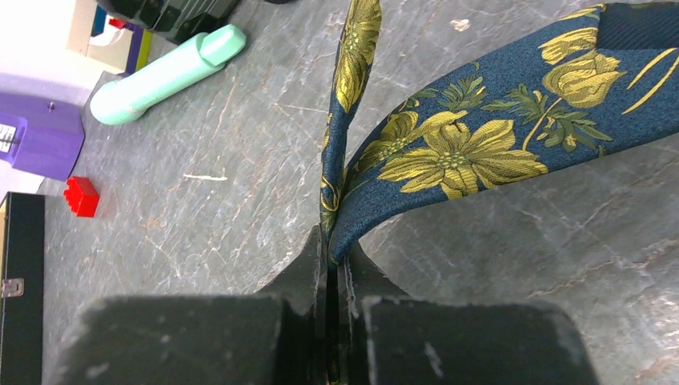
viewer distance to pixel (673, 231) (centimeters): 12
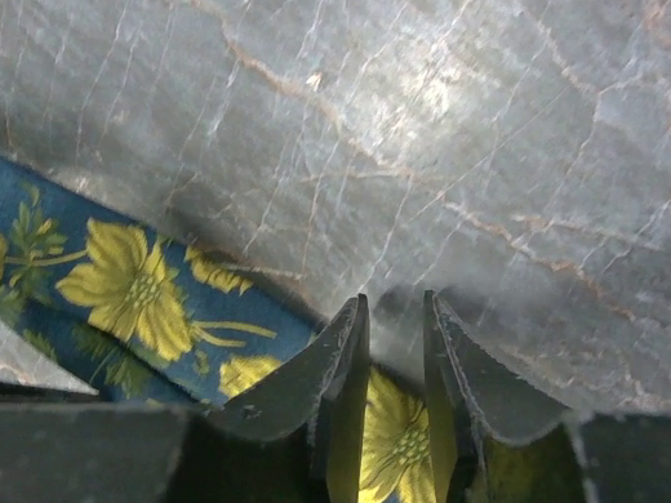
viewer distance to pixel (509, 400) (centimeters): 8
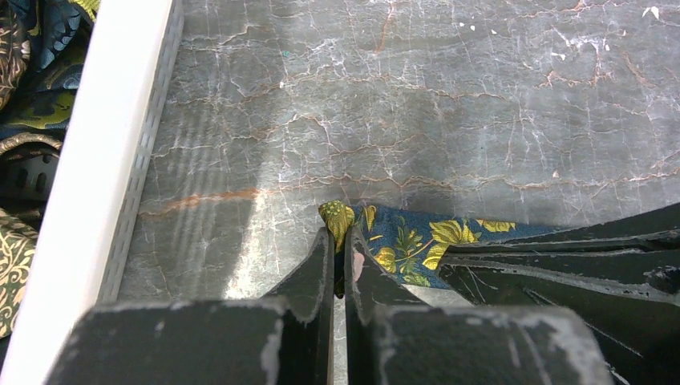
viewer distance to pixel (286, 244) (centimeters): 20
